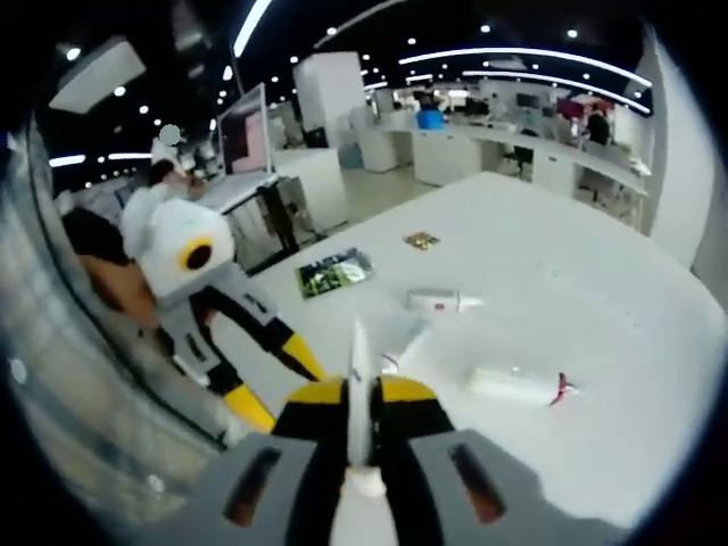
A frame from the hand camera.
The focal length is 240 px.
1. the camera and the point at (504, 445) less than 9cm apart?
No
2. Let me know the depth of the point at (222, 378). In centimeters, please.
Approx. 13.4cm
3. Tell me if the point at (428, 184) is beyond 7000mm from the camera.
No
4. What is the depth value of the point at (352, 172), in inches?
Approx. 152.7in
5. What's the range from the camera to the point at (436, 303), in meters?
Approx. 0.349m
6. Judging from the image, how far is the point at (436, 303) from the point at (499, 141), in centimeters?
Approx. 237.8cm
